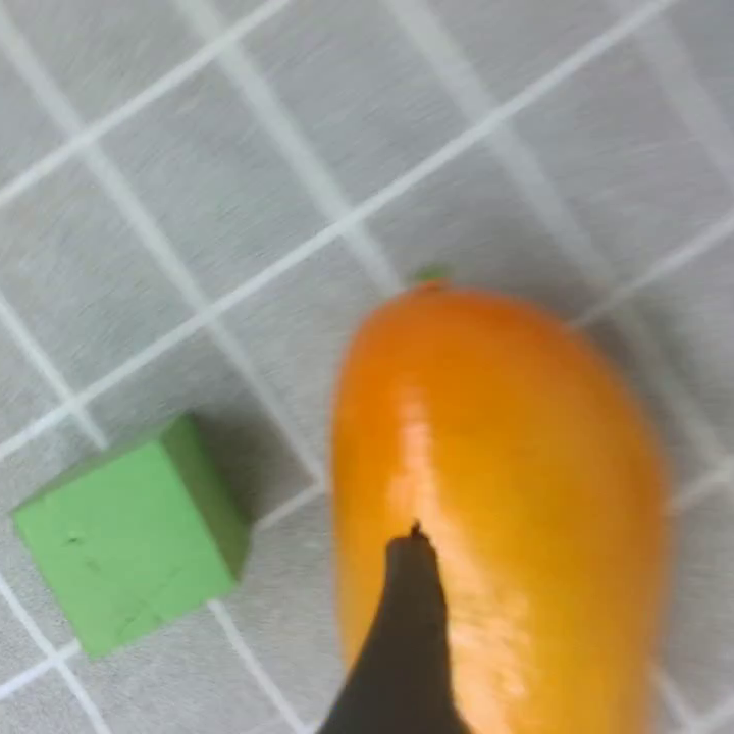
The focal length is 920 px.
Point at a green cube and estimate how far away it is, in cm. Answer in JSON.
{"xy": [133, 530], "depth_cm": 18.2}
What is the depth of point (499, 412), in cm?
16.3
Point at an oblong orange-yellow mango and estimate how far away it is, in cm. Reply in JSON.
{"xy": [494, 488], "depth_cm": 16.0}
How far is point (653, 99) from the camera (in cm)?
21.0
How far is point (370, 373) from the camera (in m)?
0.171
